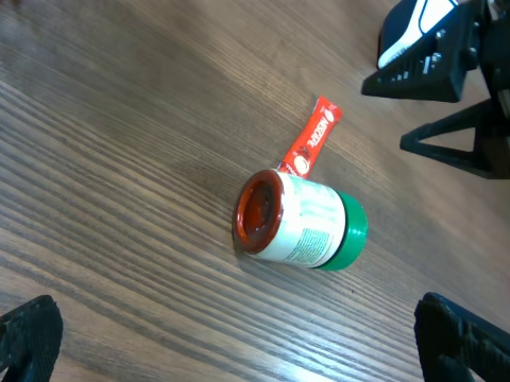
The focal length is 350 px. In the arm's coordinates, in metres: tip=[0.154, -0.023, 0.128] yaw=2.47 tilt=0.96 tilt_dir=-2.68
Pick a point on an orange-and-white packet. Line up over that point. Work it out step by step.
Orange-and-white packet: pixel (296, 165)
Where the gripper would land: (114, 319)
Gap right in the picture ≈ 0.144 m
Gap up in the picture ≈ 0.139 m
Picture right, in the arm's axes = (cos(yaw), sin(yaw)) = (cos(2.47), sin(2.47)) = (-0.783, 0.622)
Picture up, in the arm's axes = (-sin(yaw), cos(yaw)) = (-0.622, -0.783)
Move = gap right × picture right + gap up × picture up = 0.144 × (-0.783, 0.622) + 0.139 × (-0.622, -0.783) = (-0.199, -0.019) m
Goal = tip + move = (0.154, -0.023) + (-0.199, -0.019) = (-0.045, -0.042) m
Length of the move = √((-0.199)² + (-0.019)²) = 0.200 m
Lined up before moving (within 0.02 m)? 0.200 ≥ 0.02, so no
